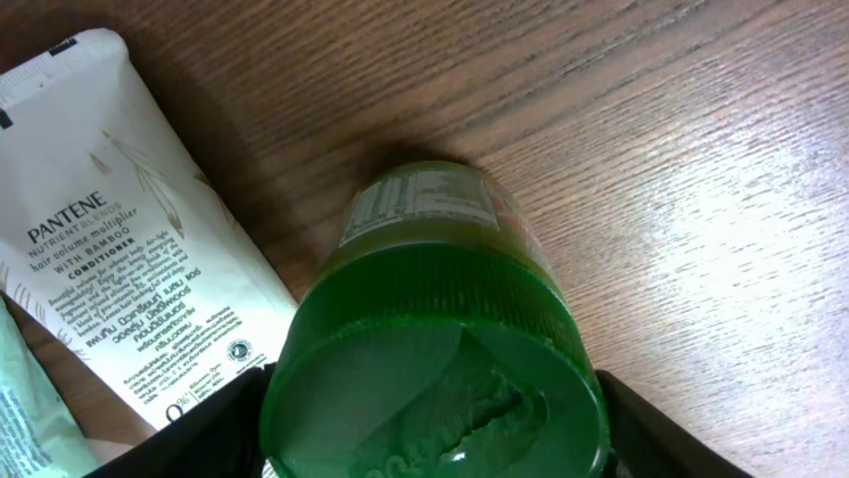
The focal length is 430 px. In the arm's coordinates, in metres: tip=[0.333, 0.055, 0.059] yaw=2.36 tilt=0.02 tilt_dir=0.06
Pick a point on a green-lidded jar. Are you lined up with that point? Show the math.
Green-lidded jar: at (434, 384)
Where the gripper would land: (419, 395)
Gap right in the image ≈ 0.002 m
Gap up in the image ≈ 0.022 m
Image right, in the arm's axes = (cos(yaw), sin(yaw)) = (cos(2.36), sin(2.36)) = (-0.710, 0.704)
Image up, in the arm's axes = (-sin(yaw), cos(yaw)) = (-0.704, -0.710)
Move = gap right · image right + gap up · image up = 0.002 · (-0.710, 0.704) + 0.022 · (-0.704, -0.710) = (-0.017, -0.014) m
New position = tip + move = (0.333, 0.055) + (-0.017, -0.014) = (0.316, 0.041) m
Length of the move = √((-0.017)² + (-0.014)²) = 0.022 m
Lined up (within 0.02 m)? 0.022 ≥ 0.02, so no
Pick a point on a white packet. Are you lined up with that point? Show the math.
White packet: at (137, 270)
Where the gripper would land: (419, 395)
Gap right in the image ≈ -0.086 m
Gap up in the image ≈ 0.007 m
Image right, in the arm's axes = (cos(yaw), sin(yaw)) = (cos(2.36), sin(2.36)) = (-0.710, 0.704)
Image up, in the arm's axes = (-sin(yaw), cos(yaw)) = (-0.704, -0.710)
Move = gap right · image right + gap up · image up = -0.086 · (-0.710, 0.704) + 0.007 · (-0.704, -0.710) = (0.056, -0.066) m
New position = tip + move = (0.333, 0.055) + (0.056, -0.066) = (0.389, -0.011) m
Length of the move = √(0.056² + (-0.066)²) = 0.087 m
Lined up (within 0.02 m)? 0.087 ≥ 0.02, so no
